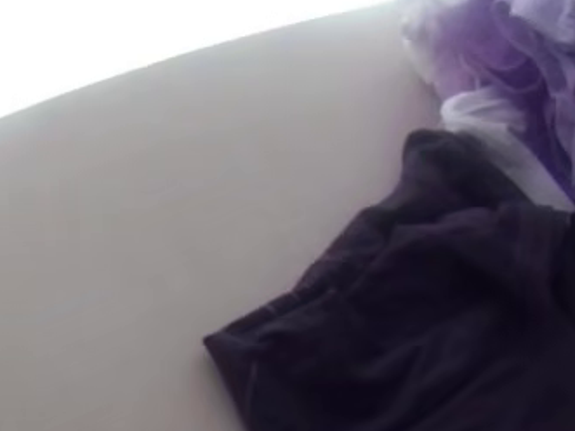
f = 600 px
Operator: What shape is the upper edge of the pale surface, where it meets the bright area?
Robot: A gentle curve
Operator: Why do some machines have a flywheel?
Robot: A flywheel stores rotational energy and helps keep the machine's speed steady.
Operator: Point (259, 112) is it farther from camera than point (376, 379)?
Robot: yes
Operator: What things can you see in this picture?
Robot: Dark fabric, purple and white fabric, a pale surface
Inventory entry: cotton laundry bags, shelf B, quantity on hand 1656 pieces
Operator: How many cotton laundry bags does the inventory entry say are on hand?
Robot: 1656 pieces
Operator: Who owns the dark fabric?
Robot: The photo can't tell us who owns it.
